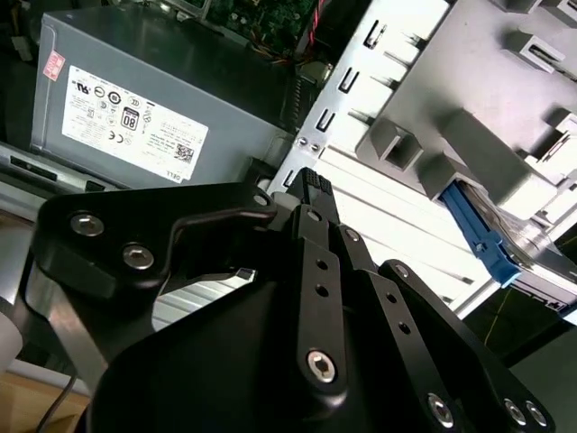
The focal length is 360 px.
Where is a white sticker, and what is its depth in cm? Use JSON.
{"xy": [111, 119], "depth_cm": 20.1}
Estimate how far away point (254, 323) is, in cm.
7.7
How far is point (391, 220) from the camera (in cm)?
41.6
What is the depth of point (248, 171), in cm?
20.2
